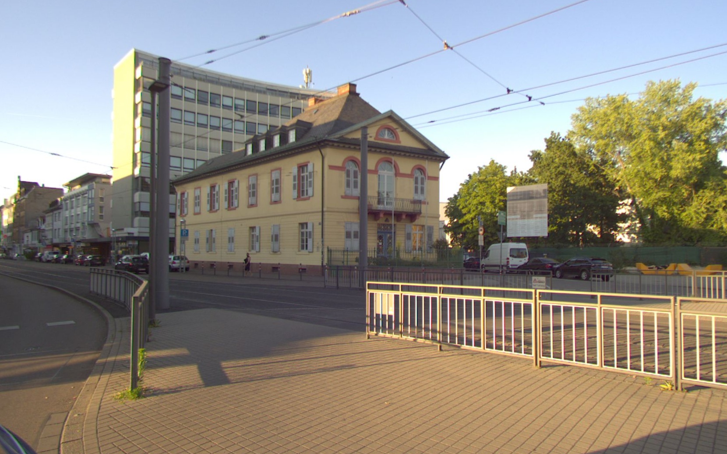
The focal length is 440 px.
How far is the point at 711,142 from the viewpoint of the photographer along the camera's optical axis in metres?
51.4

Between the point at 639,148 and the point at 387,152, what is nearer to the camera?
the point at 387,152

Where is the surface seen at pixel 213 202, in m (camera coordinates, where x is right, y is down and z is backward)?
(-14.25, -2.27, -42.04)

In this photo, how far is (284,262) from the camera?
3267cm

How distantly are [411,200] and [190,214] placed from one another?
24.6 meters

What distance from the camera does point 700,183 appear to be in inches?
2243

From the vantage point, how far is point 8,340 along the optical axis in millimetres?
7916

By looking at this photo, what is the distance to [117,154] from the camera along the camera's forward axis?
63.9 metres

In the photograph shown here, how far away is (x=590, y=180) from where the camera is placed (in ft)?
176

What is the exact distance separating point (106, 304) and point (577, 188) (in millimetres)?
54584

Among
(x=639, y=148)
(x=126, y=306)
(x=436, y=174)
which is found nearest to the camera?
(x=126, y=306)

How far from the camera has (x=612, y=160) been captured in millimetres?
59005

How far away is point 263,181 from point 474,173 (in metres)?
48.9

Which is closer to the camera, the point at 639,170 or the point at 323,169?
the point at 323,169

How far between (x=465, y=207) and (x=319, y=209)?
165ft

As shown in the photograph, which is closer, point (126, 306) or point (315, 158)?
point (126, 306)

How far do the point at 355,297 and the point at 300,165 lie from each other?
18.4 m

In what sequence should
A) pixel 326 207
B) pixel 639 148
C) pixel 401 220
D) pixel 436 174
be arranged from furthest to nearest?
pixel 639 148 > pixel 436 174 > pixel 401 220 > pixel 326 207

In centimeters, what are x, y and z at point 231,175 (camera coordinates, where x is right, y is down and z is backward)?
(-1177, -440, -3922)

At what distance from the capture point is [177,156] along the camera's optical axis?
60482 millimetres

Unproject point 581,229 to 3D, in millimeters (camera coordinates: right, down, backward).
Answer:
(28605, 362, -56838)

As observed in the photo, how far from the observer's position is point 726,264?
1480 inches

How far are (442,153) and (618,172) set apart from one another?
35.0m
